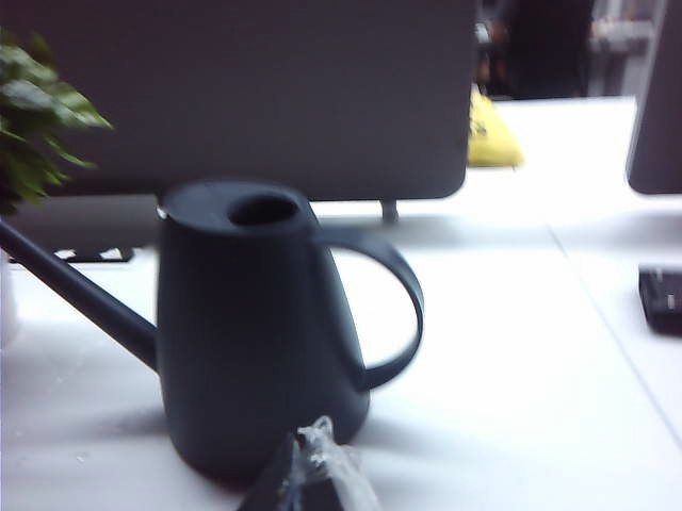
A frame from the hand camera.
Input: From the camera, how far is the point at (165, 104)?
Output: 628mm.
Input: Straight-line distance, the point at (402, 229) to the point at (272, 435)?
Output: 392mm.
Input: How far away does the point at (602, 347) sit from the point where this was shot?
Output: 406mm.
Input: What's the camera depth reading for the point at (183, 117)?
Output: 634mm.
